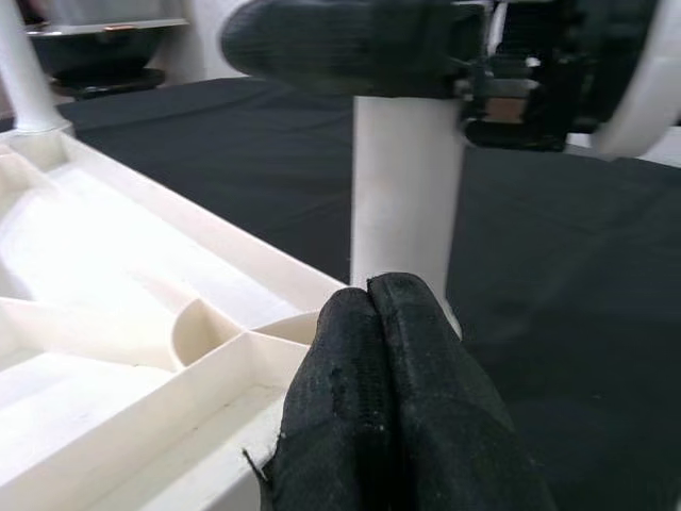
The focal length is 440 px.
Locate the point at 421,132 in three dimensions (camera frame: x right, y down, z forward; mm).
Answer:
(23, -35, 123)

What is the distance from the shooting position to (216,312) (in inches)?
7.27

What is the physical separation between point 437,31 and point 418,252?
0.237 ft

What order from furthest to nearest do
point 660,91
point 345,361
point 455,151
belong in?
point 455,151, point 660,91, point 345,361

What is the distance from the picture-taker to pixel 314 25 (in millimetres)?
99

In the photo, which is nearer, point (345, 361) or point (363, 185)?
point (345, 361)

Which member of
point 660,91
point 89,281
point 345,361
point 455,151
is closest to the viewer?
point 345,361

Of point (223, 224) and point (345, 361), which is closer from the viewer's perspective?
point (345, 361)

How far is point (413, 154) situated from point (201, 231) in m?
0.181

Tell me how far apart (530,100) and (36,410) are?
218mm

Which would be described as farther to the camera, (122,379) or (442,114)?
(122,379)

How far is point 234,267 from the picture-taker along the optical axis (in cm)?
25.6

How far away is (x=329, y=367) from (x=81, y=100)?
0.898 metres

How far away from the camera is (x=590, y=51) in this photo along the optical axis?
10.0 cm

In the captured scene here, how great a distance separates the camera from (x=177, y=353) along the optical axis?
0.571 feet

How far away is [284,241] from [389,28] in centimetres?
20.5

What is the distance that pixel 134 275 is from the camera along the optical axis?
0.255m

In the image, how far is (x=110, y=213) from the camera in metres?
0.316

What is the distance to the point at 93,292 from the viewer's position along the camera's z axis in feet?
0.805

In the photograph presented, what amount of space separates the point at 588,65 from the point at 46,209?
1.192 ft

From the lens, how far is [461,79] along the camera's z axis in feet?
0.348

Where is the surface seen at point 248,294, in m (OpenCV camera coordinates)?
(-0.050, 0.021, 0.235)

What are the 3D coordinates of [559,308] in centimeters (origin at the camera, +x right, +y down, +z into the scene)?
(12.1, 2.9, 23.7)
